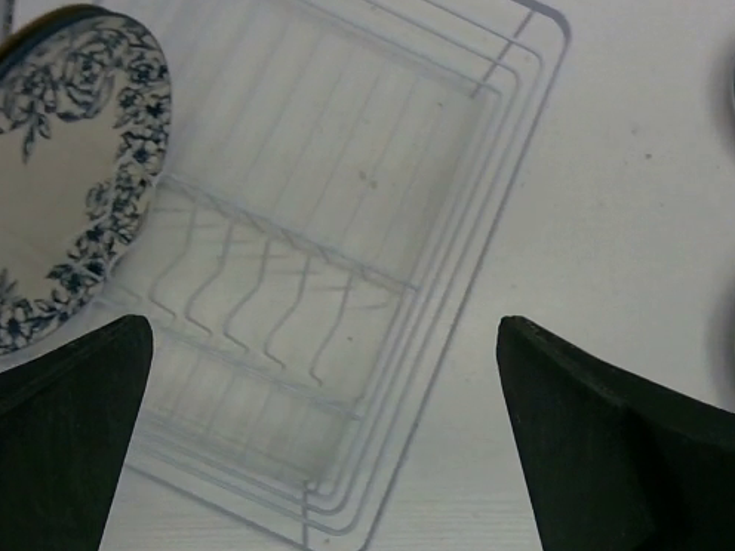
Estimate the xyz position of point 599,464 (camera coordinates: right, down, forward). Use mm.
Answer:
(37, 30, 93)

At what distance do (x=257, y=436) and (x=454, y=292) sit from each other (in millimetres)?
196

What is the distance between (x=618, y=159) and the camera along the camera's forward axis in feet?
1.736

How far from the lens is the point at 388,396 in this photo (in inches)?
18.31

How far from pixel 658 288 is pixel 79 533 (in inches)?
20.11

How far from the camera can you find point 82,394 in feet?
0.361

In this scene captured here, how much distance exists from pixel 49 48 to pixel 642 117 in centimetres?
49.0

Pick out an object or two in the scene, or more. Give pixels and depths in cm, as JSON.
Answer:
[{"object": "rack", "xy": [371, 240], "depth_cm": 48.3}]

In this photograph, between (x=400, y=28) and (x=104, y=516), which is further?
(x=400, y=28)

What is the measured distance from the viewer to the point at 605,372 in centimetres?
10.3

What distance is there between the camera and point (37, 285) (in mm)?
368

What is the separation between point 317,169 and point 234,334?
15.2 centimetres

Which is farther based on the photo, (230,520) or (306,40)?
(306,40)

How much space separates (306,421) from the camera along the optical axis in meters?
0.452

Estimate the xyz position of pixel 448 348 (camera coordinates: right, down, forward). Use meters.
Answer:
(0.066, 0.060, 0.477)

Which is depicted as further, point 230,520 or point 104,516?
point 230,520

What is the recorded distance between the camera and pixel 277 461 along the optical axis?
444mm

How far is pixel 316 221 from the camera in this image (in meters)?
0.479
